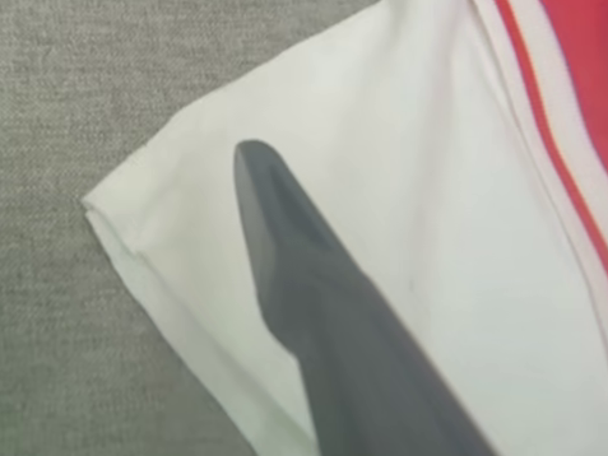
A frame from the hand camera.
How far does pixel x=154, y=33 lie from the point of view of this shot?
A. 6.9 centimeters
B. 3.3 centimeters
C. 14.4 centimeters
C.
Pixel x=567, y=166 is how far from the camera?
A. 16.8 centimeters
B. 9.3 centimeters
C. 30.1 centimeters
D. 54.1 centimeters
A.
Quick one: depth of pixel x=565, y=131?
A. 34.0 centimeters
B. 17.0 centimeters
B.
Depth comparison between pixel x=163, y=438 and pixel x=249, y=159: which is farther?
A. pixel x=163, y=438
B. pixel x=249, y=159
A.
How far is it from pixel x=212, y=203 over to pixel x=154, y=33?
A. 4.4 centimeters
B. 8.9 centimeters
A.
